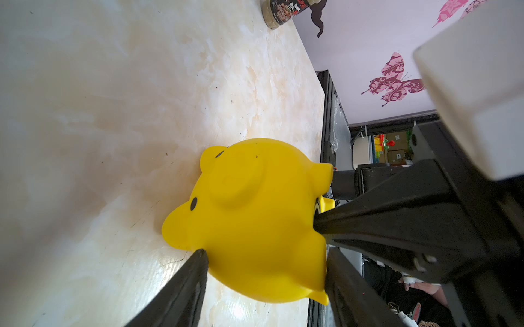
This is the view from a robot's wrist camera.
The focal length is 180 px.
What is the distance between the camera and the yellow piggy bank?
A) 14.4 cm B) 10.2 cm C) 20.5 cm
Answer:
B)
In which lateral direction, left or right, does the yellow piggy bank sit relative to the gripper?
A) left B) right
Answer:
A)
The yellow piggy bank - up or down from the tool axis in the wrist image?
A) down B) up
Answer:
B)
